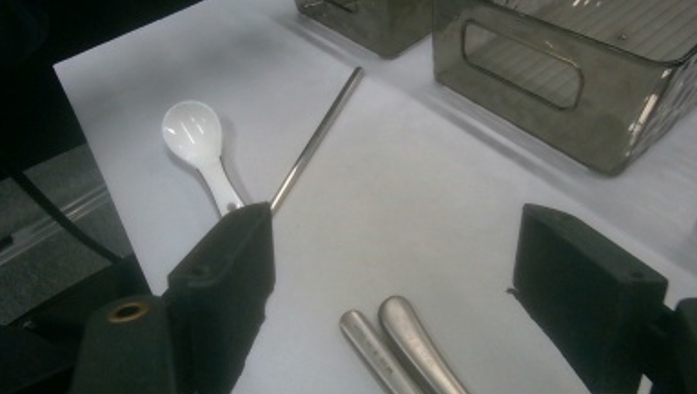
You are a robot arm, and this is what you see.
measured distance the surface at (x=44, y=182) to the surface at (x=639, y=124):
158 cm.
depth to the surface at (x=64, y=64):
43 cm.
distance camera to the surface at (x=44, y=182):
130 cm.
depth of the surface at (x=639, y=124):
19 cm.
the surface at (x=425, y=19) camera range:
33 cm.
